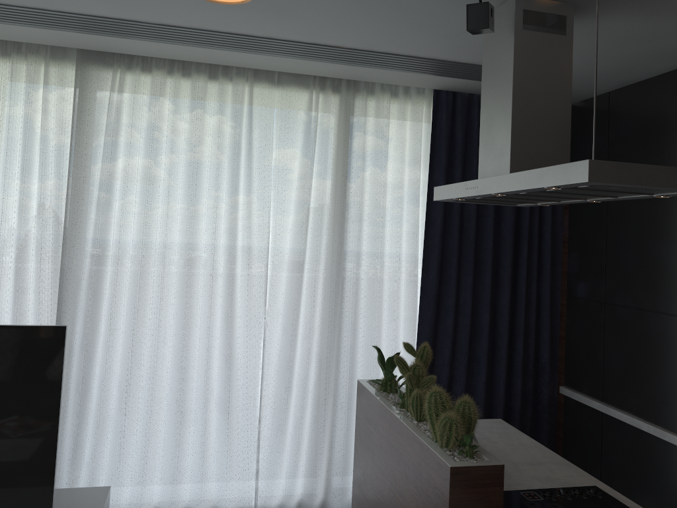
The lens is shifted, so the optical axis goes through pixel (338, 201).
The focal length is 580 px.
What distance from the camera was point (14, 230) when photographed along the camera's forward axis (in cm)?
312

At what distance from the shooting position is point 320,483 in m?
3.38

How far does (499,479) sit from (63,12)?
2.52 m

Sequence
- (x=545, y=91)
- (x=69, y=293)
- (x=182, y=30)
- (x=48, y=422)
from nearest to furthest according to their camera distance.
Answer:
(x=48, y=422) → (x=545, y=91) → (x=182, y=30) → (x=69, y=293)

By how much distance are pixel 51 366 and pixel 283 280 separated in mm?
1670

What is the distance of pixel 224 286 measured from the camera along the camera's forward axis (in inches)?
131

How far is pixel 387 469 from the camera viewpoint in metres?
2.25

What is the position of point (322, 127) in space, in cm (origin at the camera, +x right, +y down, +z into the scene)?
(-9, -45, 350)

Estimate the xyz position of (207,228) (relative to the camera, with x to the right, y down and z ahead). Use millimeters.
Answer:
(-746, 152, 3334)

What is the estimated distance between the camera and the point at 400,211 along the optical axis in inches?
140

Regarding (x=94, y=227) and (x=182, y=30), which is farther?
(x=94, y=227)

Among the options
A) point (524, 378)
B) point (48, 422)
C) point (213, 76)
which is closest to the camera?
point (48, 422)

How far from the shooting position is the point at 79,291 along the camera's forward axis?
3169 millimetres

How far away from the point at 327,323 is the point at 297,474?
0.87m

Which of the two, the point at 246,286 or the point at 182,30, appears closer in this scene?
the point at 182,30

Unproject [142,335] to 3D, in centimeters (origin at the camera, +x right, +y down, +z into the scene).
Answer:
(-107, 73, 320)

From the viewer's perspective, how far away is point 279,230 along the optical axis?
3391mm

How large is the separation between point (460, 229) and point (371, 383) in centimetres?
129

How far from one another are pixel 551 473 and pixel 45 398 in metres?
1.84

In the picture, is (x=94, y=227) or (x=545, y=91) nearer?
(x=545, y=91)

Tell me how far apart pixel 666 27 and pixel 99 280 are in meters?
2.97

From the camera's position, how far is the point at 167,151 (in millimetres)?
3285

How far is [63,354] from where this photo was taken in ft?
6.19
